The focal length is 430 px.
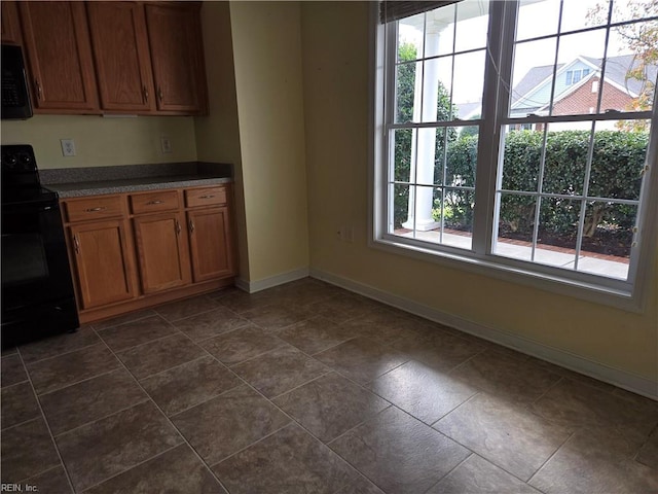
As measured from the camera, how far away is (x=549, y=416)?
1847 millimetres

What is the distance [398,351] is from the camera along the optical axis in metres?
2.43

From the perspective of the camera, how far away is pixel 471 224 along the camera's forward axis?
2.59 meters

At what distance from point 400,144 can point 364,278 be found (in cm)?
104

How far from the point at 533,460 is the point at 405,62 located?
7.60 feet

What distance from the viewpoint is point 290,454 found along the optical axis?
1662 millimetres

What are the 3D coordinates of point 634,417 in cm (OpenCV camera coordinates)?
(131, 73, 183)

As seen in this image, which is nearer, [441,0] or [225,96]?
[441,0]

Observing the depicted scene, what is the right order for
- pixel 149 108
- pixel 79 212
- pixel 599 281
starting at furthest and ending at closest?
pixel 149 108
pixel 79 212
pixel 599 281

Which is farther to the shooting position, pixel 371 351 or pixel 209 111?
pixel 209 111

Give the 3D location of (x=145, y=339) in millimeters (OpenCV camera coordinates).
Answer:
(-1141, 572, 2648)

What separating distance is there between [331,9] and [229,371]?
2.54m

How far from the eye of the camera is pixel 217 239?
3314mm

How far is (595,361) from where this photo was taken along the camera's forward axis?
6.95 ft

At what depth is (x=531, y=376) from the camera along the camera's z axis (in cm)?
215

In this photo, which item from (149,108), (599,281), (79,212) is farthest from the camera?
(149,108)

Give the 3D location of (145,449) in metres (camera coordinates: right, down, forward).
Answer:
(-0.73, 0.81, 1.70)

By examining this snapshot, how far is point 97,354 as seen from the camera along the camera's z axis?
246 cm

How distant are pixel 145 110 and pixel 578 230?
293cm

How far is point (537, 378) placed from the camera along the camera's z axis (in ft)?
6.99

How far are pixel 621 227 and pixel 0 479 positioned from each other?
2.79m

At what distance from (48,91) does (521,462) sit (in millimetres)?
3293

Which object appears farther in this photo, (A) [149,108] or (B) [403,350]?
(A) [149,108]
